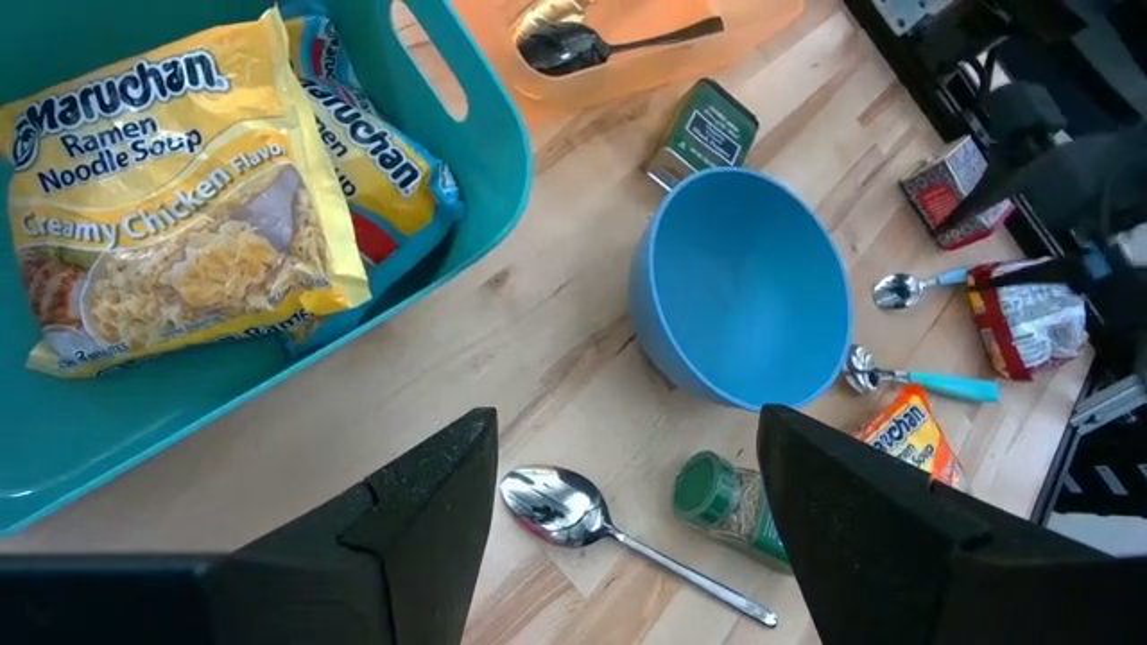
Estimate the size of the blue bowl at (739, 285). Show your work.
Real size ≈ 14.6 cm
Opposite edges: (741, 169), (741, 405)
Apparent size = 405 − 169 = 236 px
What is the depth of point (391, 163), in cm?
27.3
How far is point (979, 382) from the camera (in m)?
0.498
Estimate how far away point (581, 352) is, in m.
0.363
